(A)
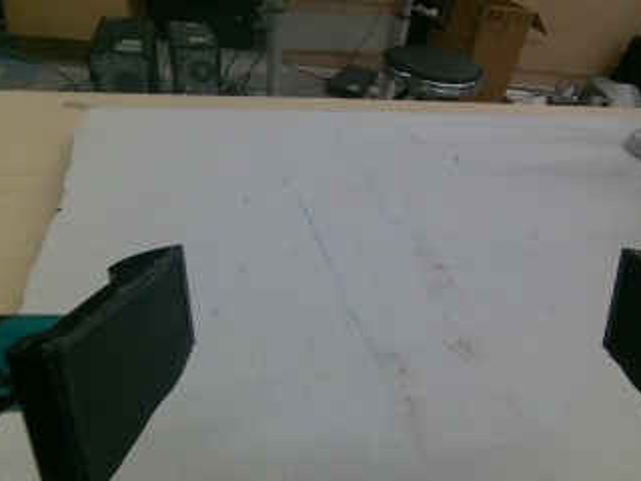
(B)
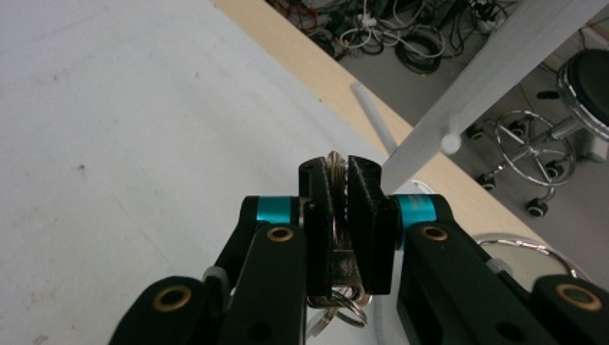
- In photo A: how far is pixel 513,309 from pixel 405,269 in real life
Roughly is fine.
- My estimate is 6 centimetres.
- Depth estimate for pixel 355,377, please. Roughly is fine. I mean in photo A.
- Looks like 18 centimetres.
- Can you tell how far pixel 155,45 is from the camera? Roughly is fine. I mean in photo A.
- 148 centimetres or so.
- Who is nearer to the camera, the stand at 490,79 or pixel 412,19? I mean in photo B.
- Pretty sure it's the stand at 490,79.
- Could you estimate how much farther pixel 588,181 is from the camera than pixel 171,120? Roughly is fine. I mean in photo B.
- Pixel 588,181 is 98 centimetres farther back.
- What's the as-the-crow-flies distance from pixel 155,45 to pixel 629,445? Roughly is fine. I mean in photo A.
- About 165 centimetres.
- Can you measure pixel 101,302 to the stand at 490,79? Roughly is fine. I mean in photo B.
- 31 centimetres
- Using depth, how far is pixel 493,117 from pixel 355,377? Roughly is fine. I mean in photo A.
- ~37 centimetres
